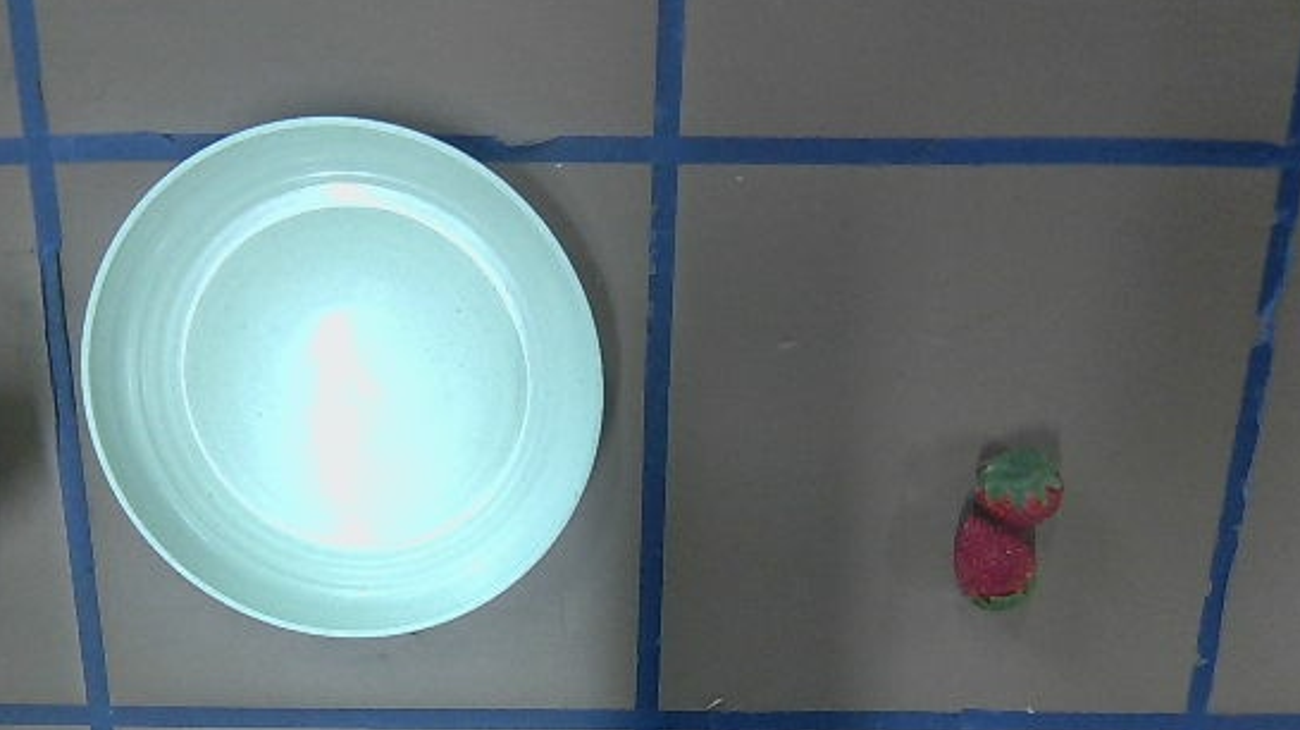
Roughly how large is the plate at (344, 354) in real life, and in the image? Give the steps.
True size ≈ 19.7 cm
Edges: (82, 376), (602, 376)
Size in pixels = 602 − 82 = 520 px
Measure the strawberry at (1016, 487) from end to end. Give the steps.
True size ≈ 3.2 cm
Edges: (976, 487), (1062, 487)
Size in pixels = 1062 − 976 = 86 px
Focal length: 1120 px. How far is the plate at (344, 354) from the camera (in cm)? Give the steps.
Distance from the camera = focal length × true size / size in pixels = 1120 × 19.7 / 520 = 42.4 cm
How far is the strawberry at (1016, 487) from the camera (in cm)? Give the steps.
Distance from the camera = focal length × true size / size in pixels = 1120 × 3.2 / 86 = 41.7 cm
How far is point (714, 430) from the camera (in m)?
0.452
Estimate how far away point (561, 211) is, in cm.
42.8
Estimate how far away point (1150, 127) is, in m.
0.418
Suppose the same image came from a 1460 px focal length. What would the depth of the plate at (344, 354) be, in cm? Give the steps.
Distance from the camera = focal length × true size / size in pixels = 1460 × 19.7 / 520 = 55.3 cm
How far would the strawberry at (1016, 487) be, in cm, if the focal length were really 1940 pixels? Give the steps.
Distance from the camera = focal length × true size / size in pixels = 1940 × 3.2 / 86 = 72.2 cm
